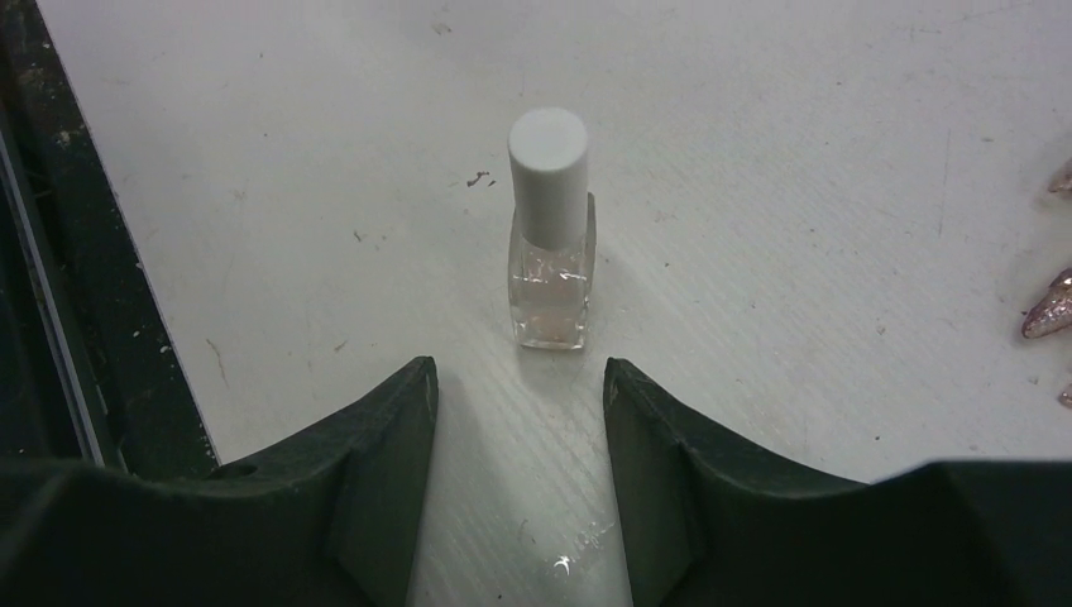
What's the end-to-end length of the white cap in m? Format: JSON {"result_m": 0.029}
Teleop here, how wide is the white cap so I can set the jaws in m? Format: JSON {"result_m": 0.014}
